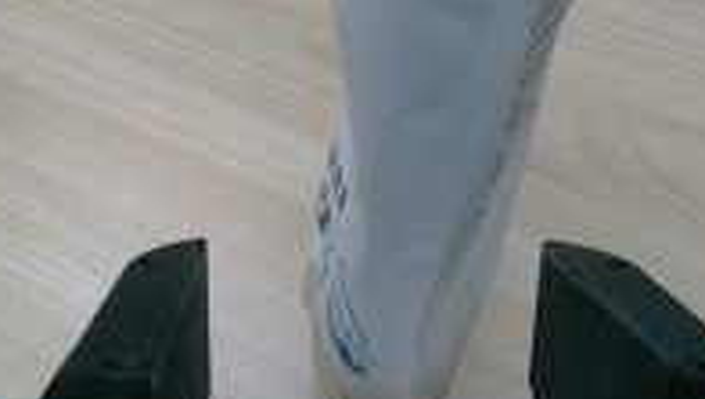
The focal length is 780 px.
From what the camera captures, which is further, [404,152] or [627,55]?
[627,55]

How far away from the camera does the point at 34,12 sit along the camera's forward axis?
23.4cm

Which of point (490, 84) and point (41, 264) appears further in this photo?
point (41, 264)

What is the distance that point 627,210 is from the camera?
0.631ft

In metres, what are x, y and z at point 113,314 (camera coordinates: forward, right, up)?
(0.081, -0.025, -0.012)

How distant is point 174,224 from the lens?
0.589ft

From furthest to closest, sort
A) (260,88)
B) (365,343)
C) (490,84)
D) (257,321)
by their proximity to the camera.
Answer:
(260,88) > (257,321) > (365,343) > (490,84)

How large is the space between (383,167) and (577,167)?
5.23 inches

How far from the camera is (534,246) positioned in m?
0.183

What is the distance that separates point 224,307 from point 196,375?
0.075m

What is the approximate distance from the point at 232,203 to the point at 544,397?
0.105 meters

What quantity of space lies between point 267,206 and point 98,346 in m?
0.113

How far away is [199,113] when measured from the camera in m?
0.207

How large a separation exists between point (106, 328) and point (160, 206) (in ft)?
0.355

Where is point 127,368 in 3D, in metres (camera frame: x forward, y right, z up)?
(0.071, -0.021, -0.016)

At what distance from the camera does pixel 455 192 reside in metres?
0.075

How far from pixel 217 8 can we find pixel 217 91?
0.040 metres

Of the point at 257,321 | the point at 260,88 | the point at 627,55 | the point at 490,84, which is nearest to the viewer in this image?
the point at 490,84

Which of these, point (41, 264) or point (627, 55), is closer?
point (41, 264)

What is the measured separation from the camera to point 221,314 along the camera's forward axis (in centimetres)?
16.3

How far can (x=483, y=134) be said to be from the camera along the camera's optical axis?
7.5 centimetres

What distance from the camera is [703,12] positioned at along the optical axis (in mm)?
255

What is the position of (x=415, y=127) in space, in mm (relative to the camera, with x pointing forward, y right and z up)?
(76, 6, 7)
